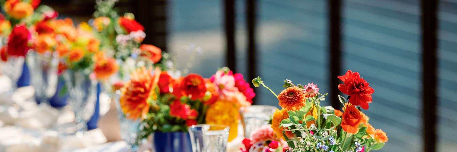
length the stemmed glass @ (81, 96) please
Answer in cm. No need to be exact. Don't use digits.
sixteen centimetres

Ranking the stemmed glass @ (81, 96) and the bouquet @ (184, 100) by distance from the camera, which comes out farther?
the stemmed glass

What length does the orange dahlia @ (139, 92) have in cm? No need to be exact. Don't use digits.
ten centimetres

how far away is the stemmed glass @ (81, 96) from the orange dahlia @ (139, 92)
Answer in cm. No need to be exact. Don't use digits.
forty-three centimetres

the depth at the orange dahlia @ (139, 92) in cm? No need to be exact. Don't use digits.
one hundred seventeen centimetres

